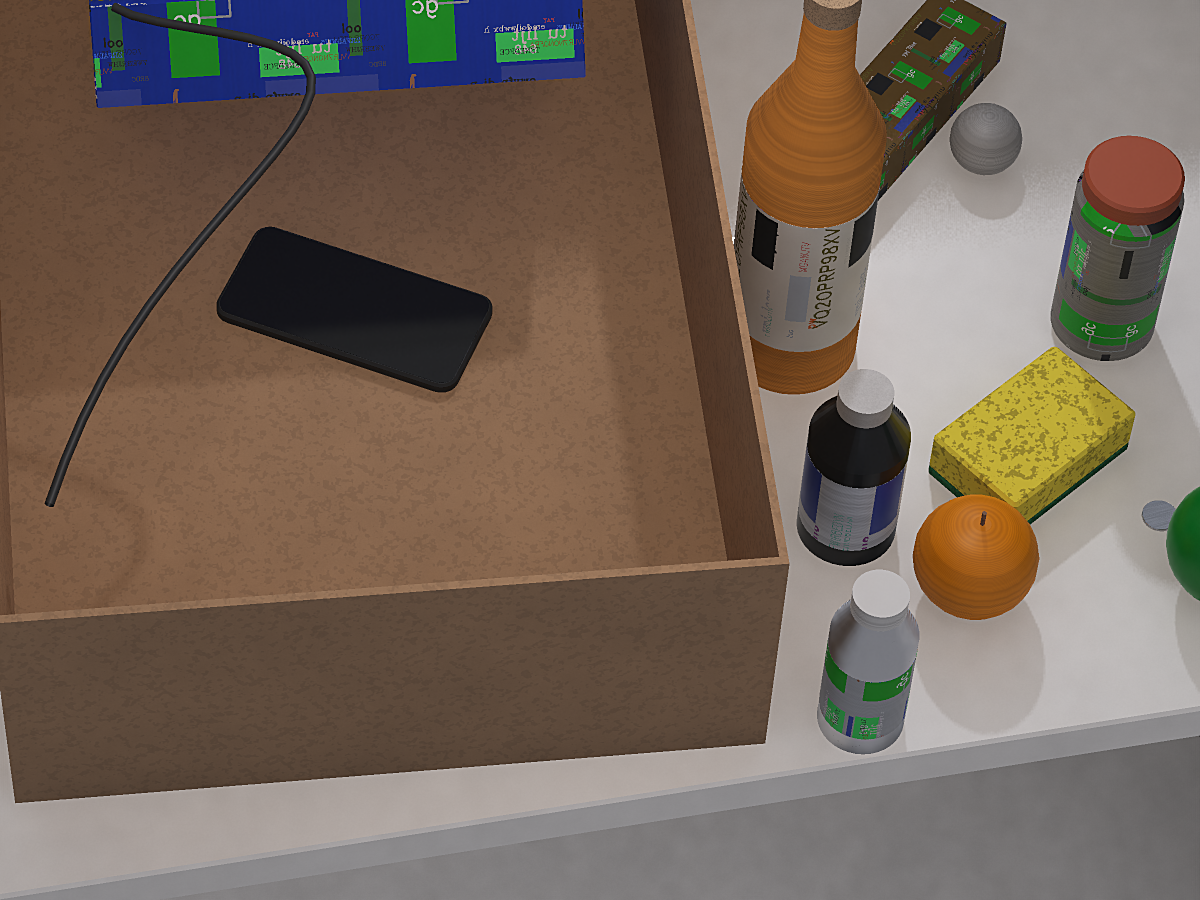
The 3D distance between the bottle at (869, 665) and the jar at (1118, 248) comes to 0.30m.
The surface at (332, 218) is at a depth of 2.49m.
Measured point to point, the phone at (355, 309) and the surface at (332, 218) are 0.08m apart.
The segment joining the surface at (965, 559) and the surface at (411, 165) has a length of 0.44m.
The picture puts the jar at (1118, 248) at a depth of 2.37m.
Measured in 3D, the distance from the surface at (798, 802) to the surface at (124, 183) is 0.83m.
